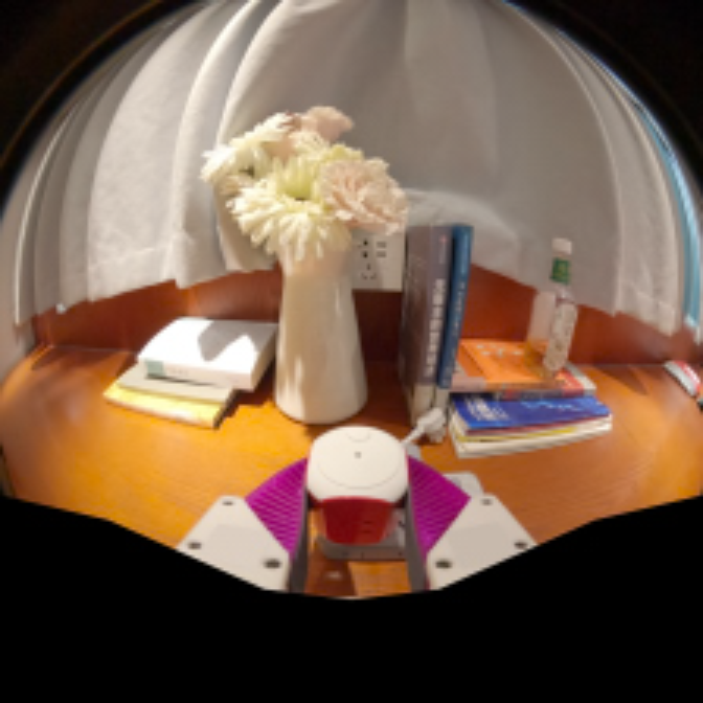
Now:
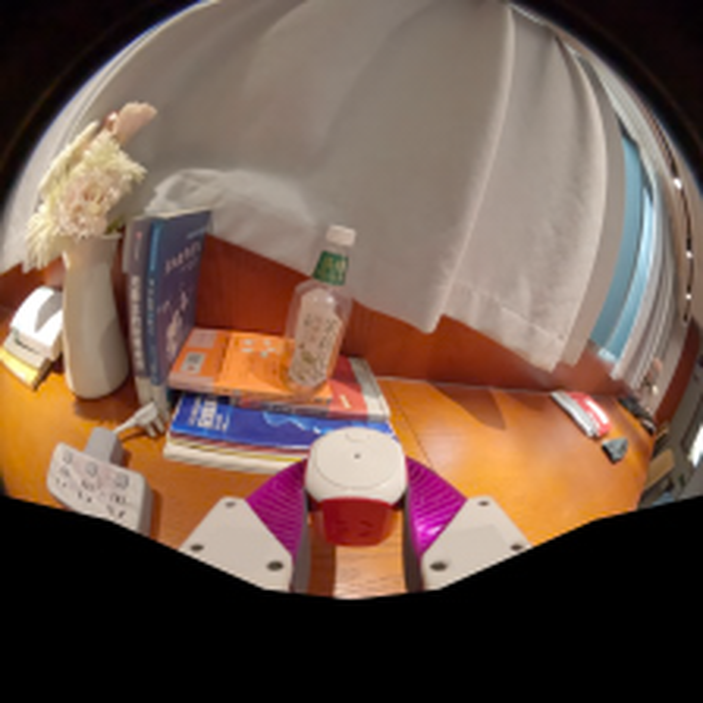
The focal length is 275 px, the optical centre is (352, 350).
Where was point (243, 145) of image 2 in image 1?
[437, 168]
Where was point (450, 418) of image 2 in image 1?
[617, 392]
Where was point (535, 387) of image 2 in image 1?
[652, 361]
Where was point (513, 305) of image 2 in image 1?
[642, 288]
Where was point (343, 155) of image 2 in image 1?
[519, 177]
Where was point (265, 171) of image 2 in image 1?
[462, 191]
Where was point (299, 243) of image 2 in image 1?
[510, 254]
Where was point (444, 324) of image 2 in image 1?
[601, 313]
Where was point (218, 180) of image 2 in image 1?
[428, 199]
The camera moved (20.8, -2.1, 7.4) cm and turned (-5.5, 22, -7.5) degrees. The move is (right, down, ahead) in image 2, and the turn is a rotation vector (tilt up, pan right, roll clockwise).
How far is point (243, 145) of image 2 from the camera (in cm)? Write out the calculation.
Same point in image 1: (437, 168)
Lens distortion: too large to triangulate
Depth ≈ 30.6 cm
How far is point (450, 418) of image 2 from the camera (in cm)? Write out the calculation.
Same point in image 1: (617, 392)
Lens distortion: too large to triangulate
Depth ≈ 51.7 cm
